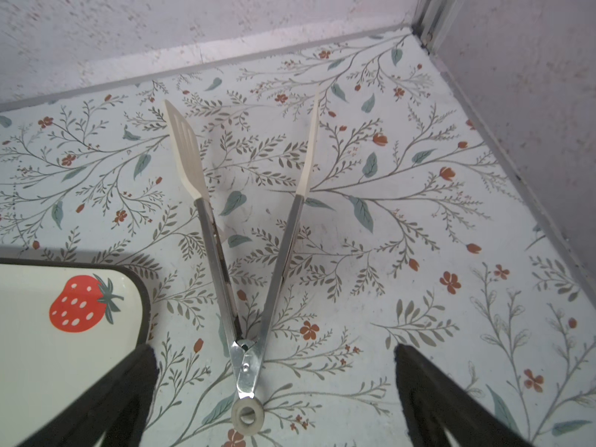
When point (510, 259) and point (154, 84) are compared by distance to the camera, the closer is point (510, 259).
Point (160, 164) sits two hundred sixty-eight millimetres from the camera.
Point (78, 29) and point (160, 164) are two hundred ten millimetres apart.
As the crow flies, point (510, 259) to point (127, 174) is three hundred eighty-five millimetres.
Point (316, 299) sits two hundred twenty millimetres from the camera.
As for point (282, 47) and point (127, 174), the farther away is point (282, 47).
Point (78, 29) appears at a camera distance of two hundred eighty-nine millimetres.
